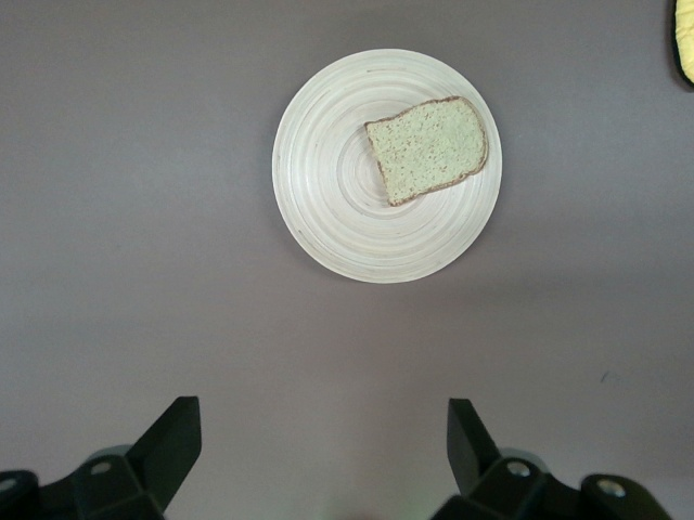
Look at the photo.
(1) I'm checking: pixel (33, 146) further than 90 centimetres from the camera? (Y/N)
Solution: N
(2) depth of pixel (41, 66)
No need to be exact. Spell it out.
Solution: Fifty-eight centimetres
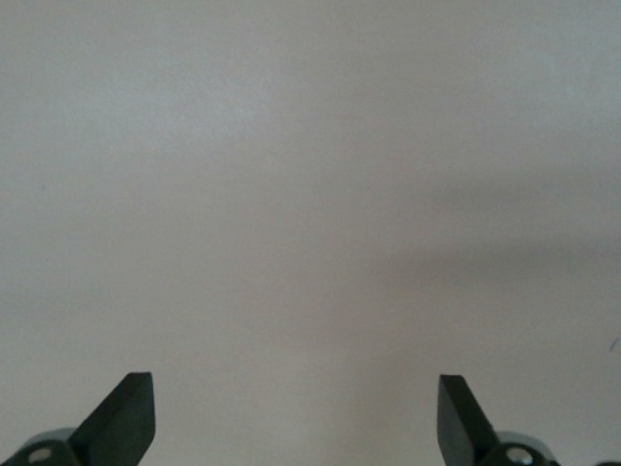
(3) I'm checking: pixel (421, 309) further than 100 centimetres from the camera? (Y/N)
Solution: N
(4) depth of pixel (208, 353)
No need to be exact. Spell it out.
Solution: Sixty-five centimetres
